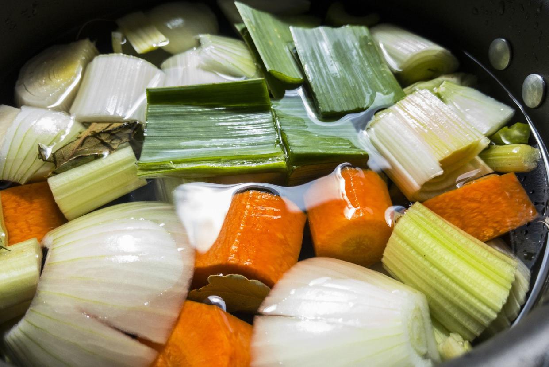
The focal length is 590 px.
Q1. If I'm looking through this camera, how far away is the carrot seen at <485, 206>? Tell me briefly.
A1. Approximately 21.2 cm.

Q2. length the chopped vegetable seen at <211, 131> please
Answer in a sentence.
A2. I'd guess 4.9 cm.

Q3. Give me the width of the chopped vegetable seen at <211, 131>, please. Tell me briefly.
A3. Roughly 3.4 cm.

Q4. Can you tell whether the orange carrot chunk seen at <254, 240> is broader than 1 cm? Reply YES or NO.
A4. YES

